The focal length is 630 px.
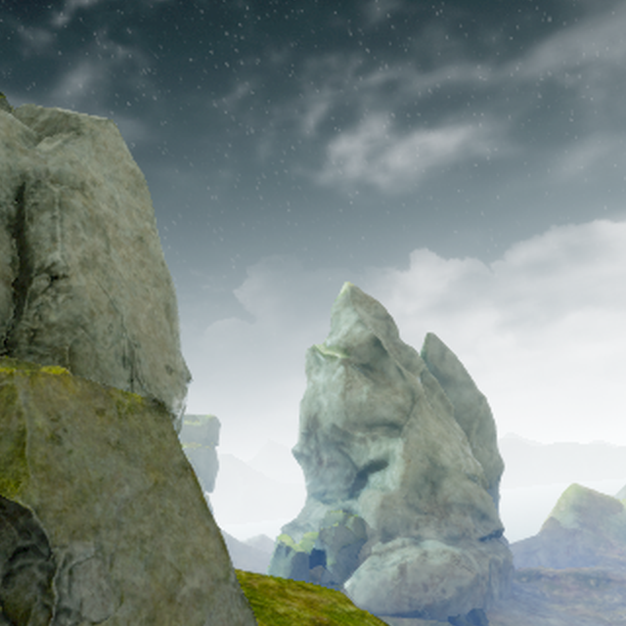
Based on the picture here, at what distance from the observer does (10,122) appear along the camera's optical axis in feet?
46.2

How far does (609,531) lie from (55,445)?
2903 inches

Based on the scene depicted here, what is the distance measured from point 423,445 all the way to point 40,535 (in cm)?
5076

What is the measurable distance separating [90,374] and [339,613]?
21.1 feet

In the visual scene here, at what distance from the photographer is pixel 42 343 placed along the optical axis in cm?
1230

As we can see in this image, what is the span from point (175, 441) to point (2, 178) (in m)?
7.57

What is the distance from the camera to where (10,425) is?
8.48 m

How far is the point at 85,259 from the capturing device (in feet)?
45.5

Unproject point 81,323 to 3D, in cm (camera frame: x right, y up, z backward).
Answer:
(-506, -18, -1320)

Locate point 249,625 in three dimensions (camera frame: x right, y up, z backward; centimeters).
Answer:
(-98, -434, -947)

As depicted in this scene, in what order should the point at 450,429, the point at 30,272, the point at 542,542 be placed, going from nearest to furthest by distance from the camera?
the point at 30,272 < the point at 450,429 < the point at 542,542

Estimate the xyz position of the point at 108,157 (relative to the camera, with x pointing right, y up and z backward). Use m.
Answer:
(-5.84, 4.46, -16.84)

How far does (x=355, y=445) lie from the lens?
58.7m

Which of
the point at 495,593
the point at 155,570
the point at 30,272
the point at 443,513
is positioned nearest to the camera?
the point at 155,570

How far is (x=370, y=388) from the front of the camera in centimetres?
5941

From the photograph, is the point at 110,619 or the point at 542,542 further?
the point at 542,542

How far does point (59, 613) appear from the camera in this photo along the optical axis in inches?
296

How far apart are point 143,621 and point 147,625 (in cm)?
7

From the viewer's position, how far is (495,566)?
4997 cm

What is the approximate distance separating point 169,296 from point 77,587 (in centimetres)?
1025

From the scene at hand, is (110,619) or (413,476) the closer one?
(110,619)

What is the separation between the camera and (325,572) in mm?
49195

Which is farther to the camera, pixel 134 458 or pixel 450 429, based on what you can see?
pixel 450 429
